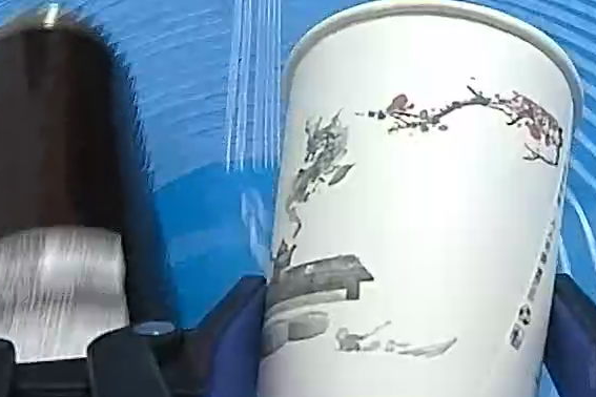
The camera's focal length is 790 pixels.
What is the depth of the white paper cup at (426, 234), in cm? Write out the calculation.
True span ≈ 4.9 cm
Edges: (274, 221), (557, 247)
Span in pixels = sqrt((557 - 274)^2 + (247 - 221)^2) = 284 px
Depth = focal length * true span / span in pixels = 790 * 4.9 / 284 = 13.6 cm
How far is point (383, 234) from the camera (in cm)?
12.2
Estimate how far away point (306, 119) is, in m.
0.140
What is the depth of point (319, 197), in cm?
13.0
